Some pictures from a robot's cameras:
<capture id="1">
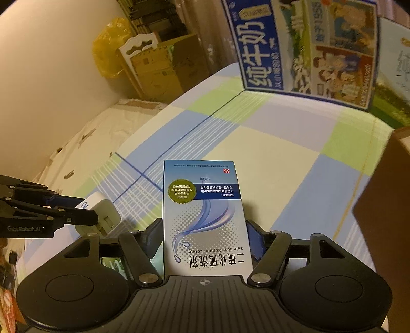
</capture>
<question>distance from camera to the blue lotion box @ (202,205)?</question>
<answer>It's roughly 0.127 m from the lens.</answer>
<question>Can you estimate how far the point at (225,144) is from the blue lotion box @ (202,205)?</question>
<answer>Estimated: 0.190 m.</answer>
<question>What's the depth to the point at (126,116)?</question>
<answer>Close to 1.158 m.</answer>
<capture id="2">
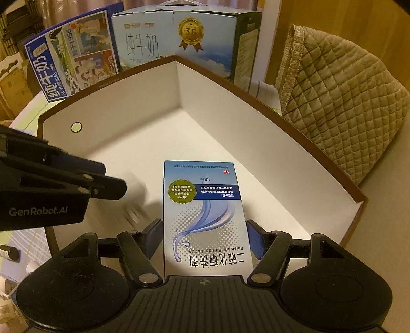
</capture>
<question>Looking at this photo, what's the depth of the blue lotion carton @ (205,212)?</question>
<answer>Roughly 0.128 m.</answer>
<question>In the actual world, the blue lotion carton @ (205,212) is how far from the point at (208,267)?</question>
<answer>About 0.037 m, straight-line.</answer>
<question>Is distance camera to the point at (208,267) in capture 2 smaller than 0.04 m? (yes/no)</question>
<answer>No.</answer>
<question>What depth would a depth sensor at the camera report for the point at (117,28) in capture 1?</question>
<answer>0.964 m, roughly.</answer>
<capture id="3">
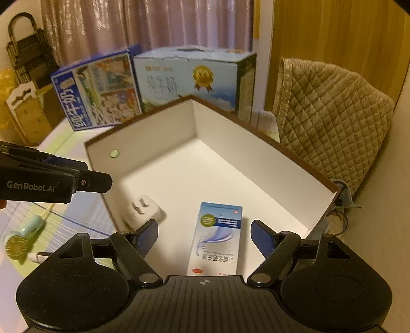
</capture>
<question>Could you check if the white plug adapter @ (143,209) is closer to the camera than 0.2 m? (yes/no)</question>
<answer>No.</answer>
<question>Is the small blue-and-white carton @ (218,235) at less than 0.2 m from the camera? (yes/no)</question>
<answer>No.</answer>
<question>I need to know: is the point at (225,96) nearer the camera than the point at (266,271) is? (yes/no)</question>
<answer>No.</answer>
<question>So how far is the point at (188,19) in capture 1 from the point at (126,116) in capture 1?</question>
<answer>~1.069 m</answer>
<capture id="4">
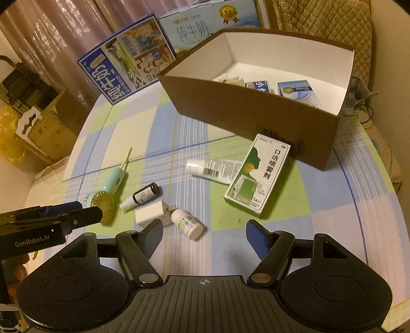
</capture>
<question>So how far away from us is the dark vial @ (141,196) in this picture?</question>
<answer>Estimated at 0.326 m.</answer>
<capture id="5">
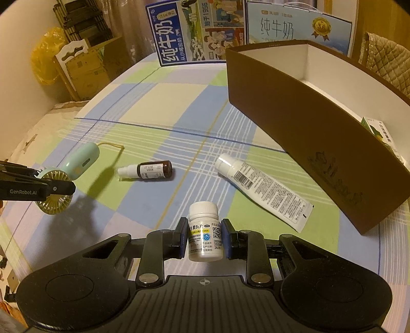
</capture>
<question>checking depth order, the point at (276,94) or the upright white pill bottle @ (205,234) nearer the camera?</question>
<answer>The upright white pill bottle @ (205,234) sits closer.</answer>
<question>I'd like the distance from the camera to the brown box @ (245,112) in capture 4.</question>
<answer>Maybe 0.274 m.</answer>
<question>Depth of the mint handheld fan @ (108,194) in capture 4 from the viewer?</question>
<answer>Looks like 0.341 m.</answer>
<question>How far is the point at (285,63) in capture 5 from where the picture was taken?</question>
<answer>The depth is 0.350 m.</answer>
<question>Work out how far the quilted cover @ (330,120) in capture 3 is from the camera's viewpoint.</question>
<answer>Maybe 0.448 m.</answer>
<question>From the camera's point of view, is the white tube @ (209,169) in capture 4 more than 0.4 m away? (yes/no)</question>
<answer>No.</answer>
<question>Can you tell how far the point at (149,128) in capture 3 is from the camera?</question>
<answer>Estimated at 0.370 m.</answer>
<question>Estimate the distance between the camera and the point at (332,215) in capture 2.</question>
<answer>Roughly 0.173 m from the viewpoint.</answer>
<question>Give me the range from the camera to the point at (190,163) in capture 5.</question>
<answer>Maybe 0.286 m.</answer>
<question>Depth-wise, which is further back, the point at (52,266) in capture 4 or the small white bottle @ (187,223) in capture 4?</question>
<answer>My answer is the small white bottle @ (187,223) in capture 4.</answer>
